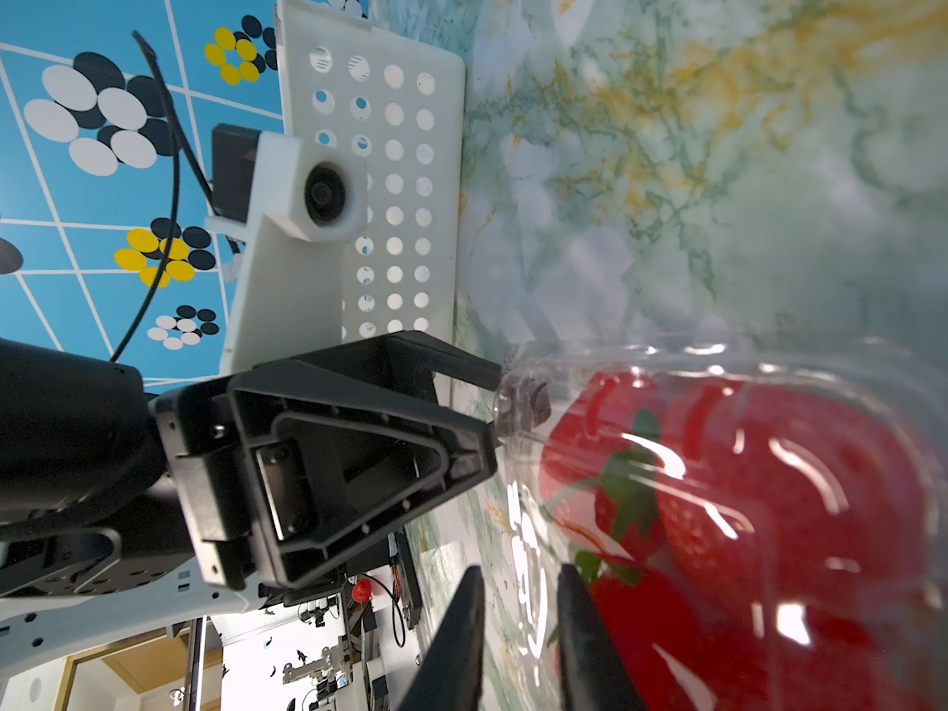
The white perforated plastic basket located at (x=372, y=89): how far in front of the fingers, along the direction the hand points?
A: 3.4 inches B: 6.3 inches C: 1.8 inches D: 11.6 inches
B
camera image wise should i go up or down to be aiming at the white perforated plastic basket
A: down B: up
B
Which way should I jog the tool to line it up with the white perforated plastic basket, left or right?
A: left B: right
A
